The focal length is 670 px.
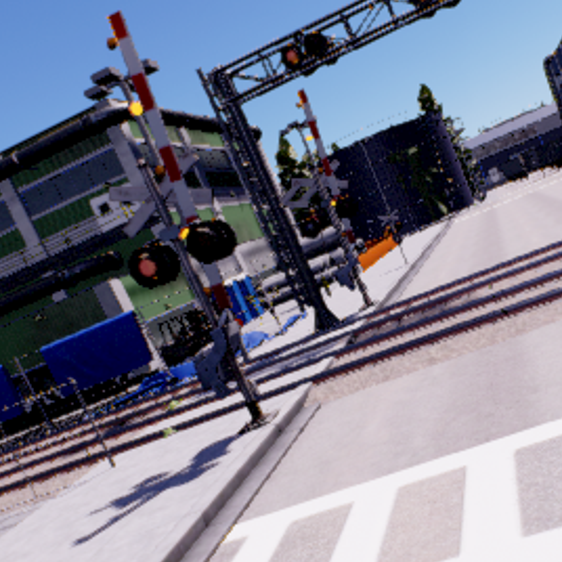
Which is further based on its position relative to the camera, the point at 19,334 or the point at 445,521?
the point at 19,334

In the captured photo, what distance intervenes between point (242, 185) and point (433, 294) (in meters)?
38.3

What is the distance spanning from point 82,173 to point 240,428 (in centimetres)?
3314

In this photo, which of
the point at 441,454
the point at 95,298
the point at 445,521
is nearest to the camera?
the point at 445,521

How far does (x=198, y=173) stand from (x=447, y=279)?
2892 cm

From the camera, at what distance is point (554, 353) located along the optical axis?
9734mm

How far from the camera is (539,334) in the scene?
1114cm

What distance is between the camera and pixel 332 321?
22.2 meters

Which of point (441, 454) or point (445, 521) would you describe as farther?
point (441, 454)

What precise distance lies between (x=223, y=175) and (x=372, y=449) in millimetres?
45970

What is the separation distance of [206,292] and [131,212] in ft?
89.4

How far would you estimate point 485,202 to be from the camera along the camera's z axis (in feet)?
251

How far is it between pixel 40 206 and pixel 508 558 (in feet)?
140

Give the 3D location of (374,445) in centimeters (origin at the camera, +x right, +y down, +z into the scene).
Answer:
(136, 235, 931)

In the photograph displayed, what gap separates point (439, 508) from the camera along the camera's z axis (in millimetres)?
6494

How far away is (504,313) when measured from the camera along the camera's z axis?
12884 millimetres

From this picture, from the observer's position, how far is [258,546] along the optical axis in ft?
25.2

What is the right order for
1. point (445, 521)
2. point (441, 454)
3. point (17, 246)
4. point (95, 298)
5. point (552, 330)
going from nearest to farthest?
1. point (445, 521)
2. point (441, 454)
3. point (552, 330)
4. point (95, 298)
5. point (17, 246)

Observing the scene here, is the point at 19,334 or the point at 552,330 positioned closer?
the point at 552,330

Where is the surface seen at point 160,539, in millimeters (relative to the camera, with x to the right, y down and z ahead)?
(-1465, 3289, 8622)

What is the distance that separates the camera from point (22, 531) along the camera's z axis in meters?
12.5

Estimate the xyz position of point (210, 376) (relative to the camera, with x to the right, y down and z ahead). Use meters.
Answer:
(-1.19, 1.76, 12.40)

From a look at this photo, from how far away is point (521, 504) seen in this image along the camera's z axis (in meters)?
5.81
